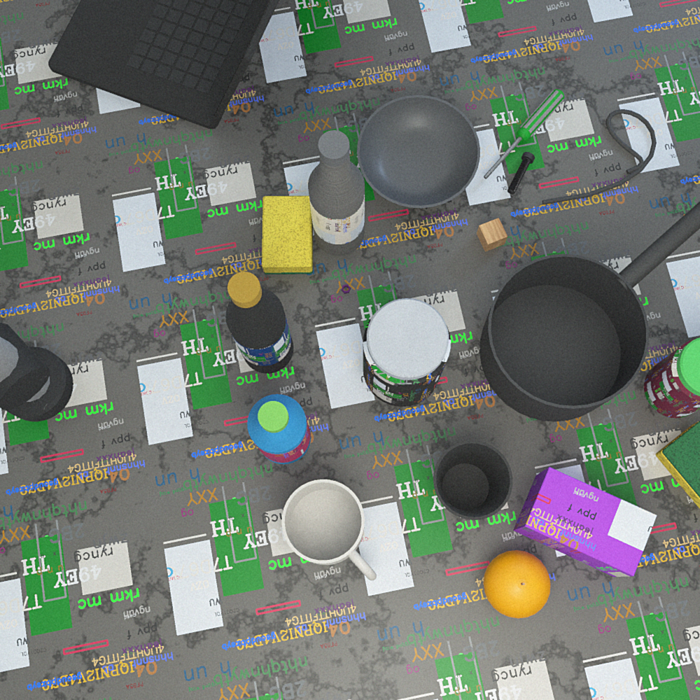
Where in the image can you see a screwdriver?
(533, 123)

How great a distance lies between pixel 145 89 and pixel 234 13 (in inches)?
5.92

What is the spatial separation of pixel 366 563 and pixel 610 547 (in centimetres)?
24.9

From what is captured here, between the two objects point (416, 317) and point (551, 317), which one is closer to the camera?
point (416, 317)

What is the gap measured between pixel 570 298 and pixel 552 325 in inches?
1.54

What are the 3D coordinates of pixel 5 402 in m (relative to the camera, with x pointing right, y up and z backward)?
(-0.353, -0.054, -0.956)

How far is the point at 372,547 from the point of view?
1029 millimetres

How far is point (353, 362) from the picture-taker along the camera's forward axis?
1.08 meters

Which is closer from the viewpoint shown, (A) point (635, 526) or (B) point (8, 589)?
(A) point (635, 526)

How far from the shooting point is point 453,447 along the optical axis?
979 millimetres

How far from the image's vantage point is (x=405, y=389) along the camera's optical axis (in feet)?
3.17

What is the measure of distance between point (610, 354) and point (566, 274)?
10.6 cm

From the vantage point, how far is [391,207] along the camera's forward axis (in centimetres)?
112.6

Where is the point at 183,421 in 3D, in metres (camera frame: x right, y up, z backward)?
(-0.191, -0.081, -1.066)

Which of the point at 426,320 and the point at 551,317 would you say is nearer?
the point at 426,320

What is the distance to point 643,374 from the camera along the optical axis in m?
1.07

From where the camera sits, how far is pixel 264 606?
1015mm

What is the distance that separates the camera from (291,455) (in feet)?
3.28

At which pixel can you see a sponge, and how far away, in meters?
(287,235), 1.088 meters
